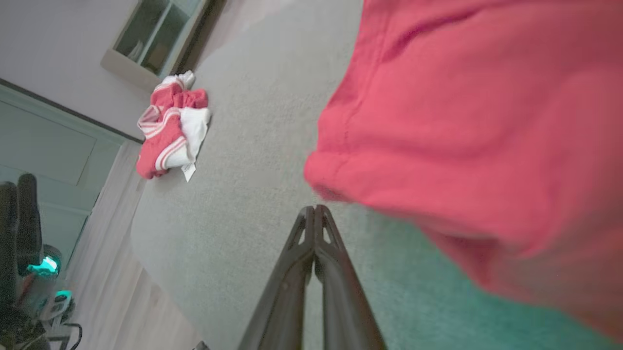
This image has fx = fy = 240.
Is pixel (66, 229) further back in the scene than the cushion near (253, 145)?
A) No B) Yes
B
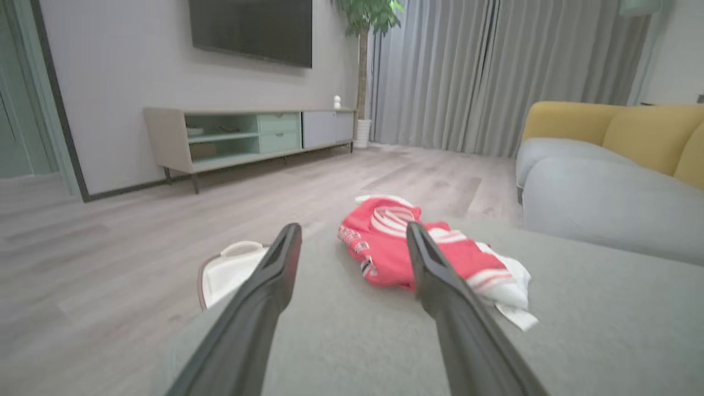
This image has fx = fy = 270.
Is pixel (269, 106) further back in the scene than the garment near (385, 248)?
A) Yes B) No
A
